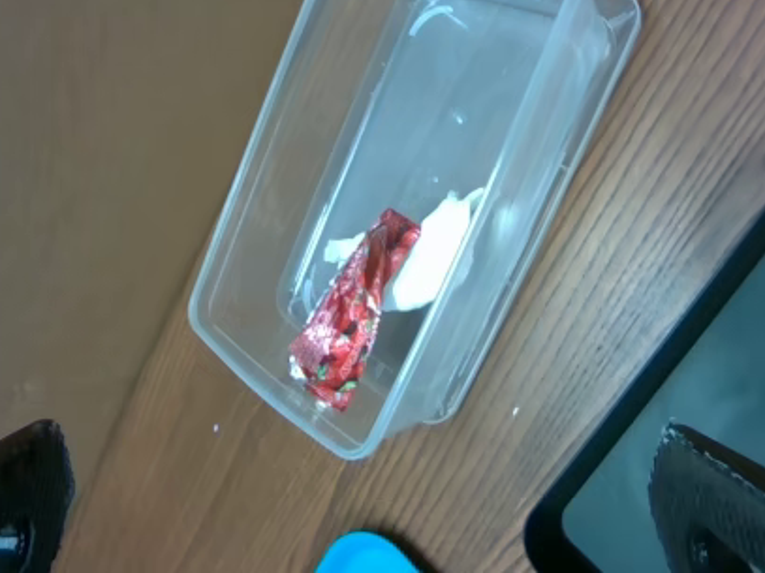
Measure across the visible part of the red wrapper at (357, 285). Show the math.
Actual size ≈ 13.5 cm
Edge pixels: (312, 396), (390, 208)
Apparent size = sqrt((390 - 312)^2 + (396 - 208)^2) = 204 px
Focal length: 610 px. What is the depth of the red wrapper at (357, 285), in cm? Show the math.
Depth = focal length * actual size / apparent size = 610 * 13.5 / 204 = 40.4 cm
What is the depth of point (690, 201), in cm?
35.8
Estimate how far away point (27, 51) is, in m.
0.405
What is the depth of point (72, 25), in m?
0.417
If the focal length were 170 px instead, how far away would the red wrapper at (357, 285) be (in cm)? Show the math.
Depth = focal length * actual size / apparent size = 170 * 13.5 / 204 = 11.2 cm
